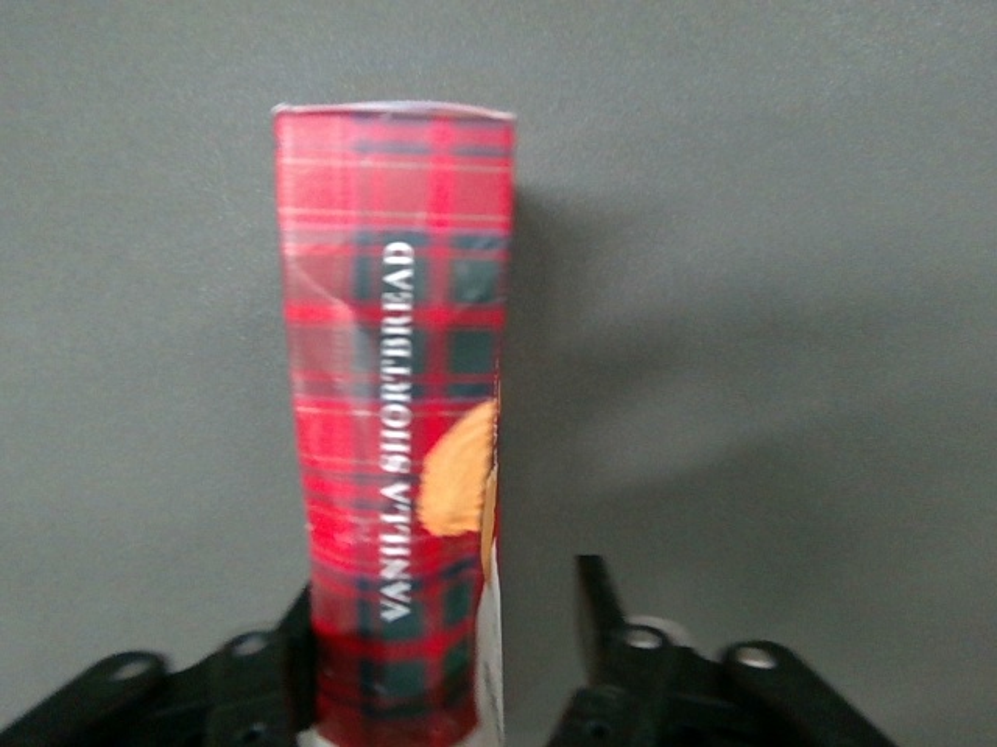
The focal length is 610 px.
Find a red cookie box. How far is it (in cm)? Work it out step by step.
Location: (398, 422)
Edge pixels: (295, 424), (496, 424)
Size in pixels = 496 − 295 = 201 px
Real size ≈ 3.8 cm
Distance = focal length × real size / size in pixels = 610 × 3.8 / 201 = 11.5 cm
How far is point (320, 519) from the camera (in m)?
0.117
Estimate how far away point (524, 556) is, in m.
0.224
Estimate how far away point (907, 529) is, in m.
0.218
